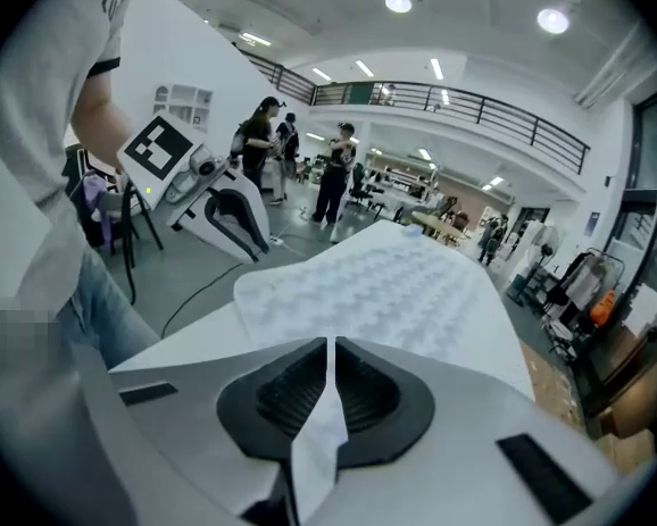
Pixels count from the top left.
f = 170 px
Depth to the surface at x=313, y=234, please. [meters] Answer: 2.34
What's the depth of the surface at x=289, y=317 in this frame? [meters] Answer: 0.26
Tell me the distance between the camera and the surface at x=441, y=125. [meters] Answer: 2.76
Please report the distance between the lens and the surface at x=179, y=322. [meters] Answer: 0.87
